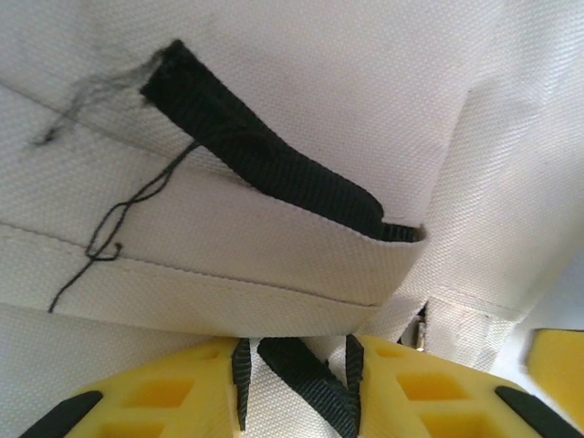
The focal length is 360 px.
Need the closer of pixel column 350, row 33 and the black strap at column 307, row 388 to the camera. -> Pixel column 350, row 33 is the nearer one.
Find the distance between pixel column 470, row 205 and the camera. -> Roughly 9.6 cm from the viewpoint.
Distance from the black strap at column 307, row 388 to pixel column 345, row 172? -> It's about 5.6 cm.
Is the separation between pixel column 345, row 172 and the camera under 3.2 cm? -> no
